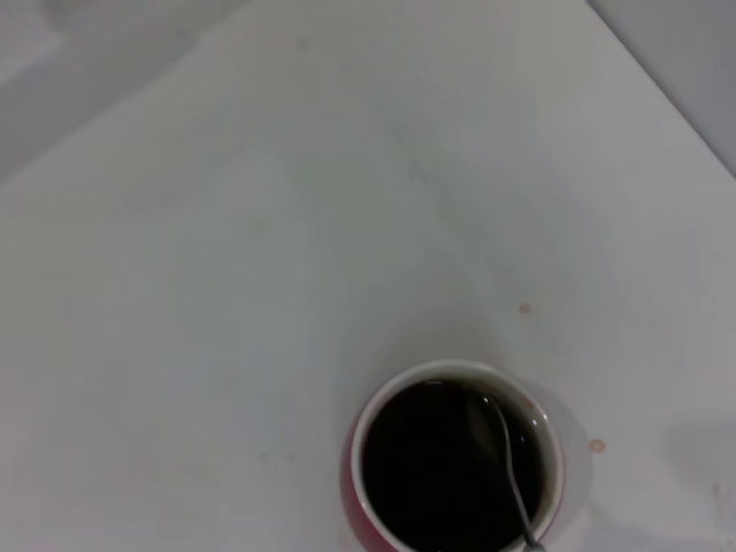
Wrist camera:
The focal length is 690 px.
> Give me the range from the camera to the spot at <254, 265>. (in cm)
about 37.9 cm
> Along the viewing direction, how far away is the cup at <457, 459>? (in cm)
about 31.3 cm
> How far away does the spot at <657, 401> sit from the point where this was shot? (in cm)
about 35.2 cm
